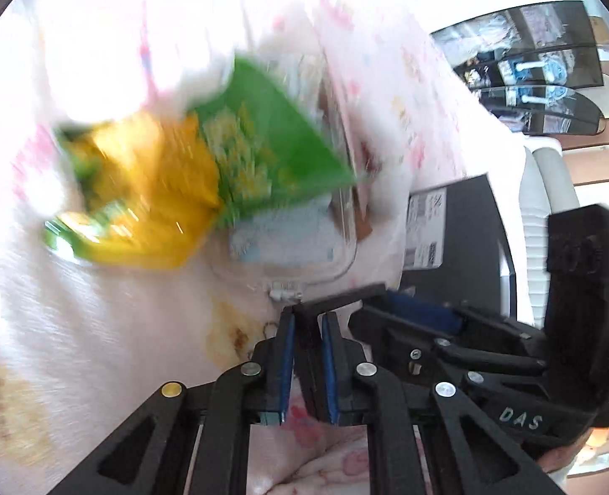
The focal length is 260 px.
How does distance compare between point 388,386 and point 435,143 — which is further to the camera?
point 435,143

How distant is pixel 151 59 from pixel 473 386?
0.213 meters

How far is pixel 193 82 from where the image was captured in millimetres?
116

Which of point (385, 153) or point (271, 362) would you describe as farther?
point (385, 153)

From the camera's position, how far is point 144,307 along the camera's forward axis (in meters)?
0.095

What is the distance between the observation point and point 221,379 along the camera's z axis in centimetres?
6.9

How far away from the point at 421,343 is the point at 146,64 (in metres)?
0.198

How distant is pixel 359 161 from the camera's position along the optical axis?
0.632 ft

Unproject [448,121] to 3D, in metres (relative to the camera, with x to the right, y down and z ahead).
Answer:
(0.378, -0.334, 0.543)

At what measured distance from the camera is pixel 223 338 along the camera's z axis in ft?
0.395

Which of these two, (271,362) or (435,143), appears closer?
(271,362)

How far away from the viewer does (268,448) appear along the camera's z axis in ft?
0.401

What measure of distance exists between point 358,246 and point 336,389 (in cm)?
14.1

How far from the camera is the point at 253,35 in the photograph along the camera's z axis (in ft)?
0.468

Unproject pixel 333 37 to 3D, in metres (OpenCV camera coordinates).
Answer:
(0.031, -0.230, 0.212)

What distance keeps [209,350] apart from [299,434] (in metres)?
0.092

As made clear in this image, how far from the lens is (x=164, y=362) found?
96 mm

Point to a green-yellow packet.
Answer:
(181, 177)
